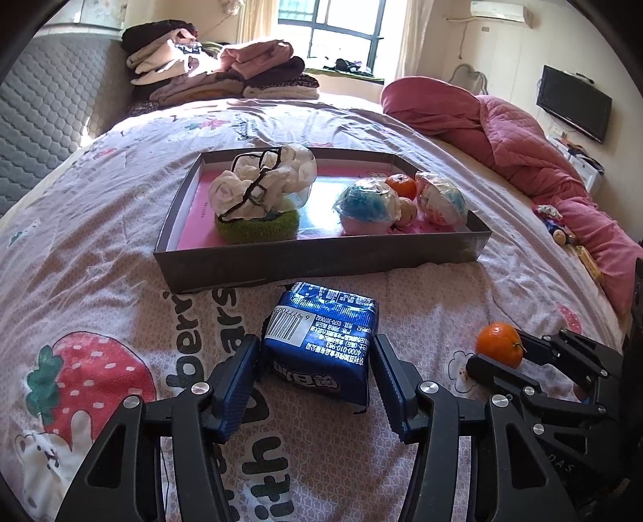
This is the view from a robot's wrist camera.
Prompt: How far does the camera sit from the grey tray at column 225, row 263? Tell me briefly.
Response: Depth: 152 millimetres.

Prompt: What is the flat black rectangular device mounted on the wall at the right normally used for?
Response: It is normally used for watching programmes and films.

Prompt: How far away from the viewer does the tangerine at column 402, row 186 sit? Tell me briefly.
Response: About 261 millimetres.

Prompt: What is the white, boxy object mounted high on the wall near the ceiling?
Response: It is an air conditioner.

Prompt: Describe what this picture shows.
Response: A black gripper holds a blue packet over a bed with a patterned sheet, where a tray of assorted items sits in front of piled clothes and a pink quilt.

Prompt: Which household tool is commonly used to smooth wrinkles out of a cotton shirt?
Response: An iron

